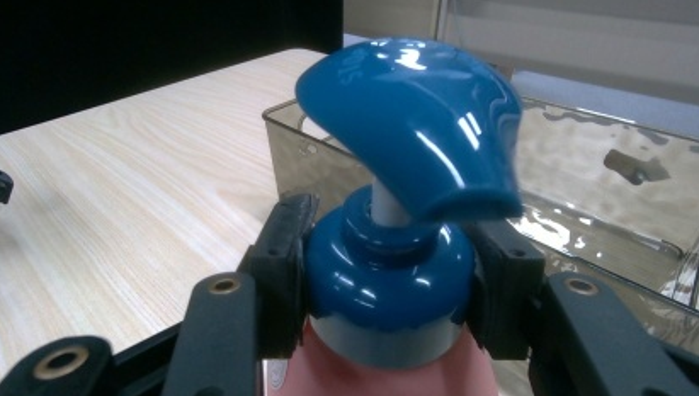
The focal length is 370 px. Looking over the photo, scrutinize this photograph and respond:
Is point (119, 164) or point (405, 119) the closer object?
point (405, 119)

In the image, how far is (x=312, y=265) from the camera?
70 mm

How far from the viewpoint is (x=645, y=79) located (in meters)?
1.25

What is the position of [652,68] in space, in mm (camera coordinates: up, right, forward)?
(428, 1001, 1226)

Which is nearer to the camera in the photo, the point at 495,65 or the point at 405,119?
the point at 405,119

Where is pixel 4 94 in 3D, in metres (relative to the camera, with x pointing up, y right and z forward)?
(0.225, -0.748, 0.786)

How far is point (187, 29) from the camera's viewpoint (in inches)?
42.53

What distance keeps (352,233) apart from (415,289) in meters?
0.01

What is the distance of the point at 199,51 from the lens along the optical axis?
1140mm

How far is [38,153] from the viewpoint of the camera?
1.225 ft

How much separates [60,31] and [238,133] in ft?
2.47

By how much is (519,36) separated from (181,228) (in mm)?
1521

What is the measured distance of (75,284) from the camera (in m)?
0.24

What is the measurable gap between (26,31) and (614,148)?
1.07 meters

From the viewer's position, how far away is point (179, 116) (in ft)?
1.44

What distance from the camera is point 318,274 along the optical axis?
6.7 cm

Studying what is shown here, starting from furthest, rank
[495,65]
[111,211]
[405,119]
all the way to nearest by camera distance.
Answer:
[495,65]
[111,211]
[405,119]

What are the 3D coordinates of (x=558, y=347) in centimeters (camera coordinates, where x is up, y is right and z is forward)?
(-2.5, 3.4, 6.1)

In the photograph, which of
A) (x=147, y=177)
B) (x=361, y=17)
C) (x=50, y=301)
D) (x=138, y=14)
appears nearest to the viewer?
(x=50, y=301)

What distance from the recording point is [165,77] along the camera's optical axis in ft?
3.55

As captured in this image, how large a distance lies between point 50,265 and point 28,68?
817mm

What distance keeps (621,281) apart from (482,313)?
97 mm

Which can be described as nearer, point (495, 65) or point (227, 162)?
point (227, 162)
